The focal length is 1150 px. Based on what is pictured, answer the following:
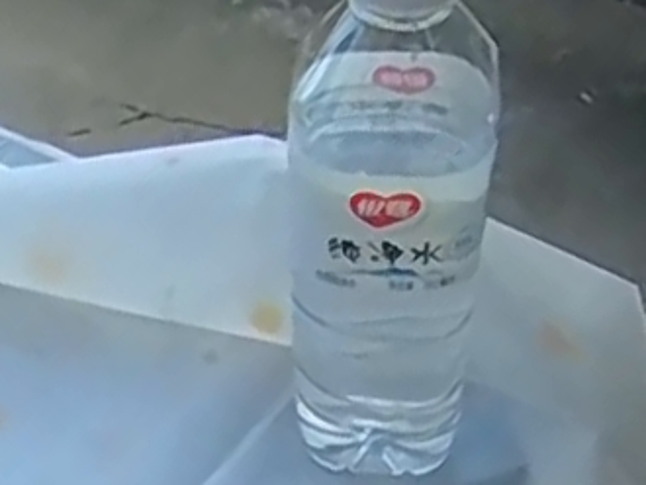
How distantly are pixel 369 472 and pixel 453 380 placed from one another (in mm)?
47

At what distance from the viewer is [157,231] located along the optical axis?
0.465 m

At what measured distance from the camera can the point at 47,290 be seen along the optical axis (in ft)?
1.592

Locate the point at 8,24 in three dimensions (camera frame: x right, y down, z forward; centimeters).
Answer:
(-46.2, -31.9, 170.1)

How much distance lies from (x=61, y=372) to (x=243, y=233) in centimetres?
9.4

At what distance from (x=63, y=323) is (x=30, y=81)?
1.072 meters

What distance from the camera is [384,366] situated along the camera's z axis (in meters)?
0.419

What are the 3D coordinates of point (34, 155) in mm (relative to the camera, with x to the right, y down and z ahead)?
(-139, -42, 553)

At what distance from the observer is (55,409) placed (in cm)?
44.8

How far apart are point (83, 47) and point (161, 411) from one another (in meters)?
1.309

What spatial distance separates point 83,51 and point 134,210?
1.265 metres

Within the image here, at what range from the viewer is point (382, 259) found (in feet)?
1.136

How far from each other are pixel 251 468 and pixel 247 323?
0.066 m

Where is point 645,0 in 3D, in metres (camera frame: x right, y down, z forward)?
(0.494, -0.370, 1.804)

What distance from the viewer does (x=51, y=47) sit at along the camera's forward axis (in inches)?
66.30

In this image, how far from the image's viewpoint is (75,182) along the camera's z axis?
1.549 feet

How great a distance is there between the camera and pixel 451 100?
37.1cm

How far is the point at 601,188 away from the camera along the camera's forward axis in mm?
1484
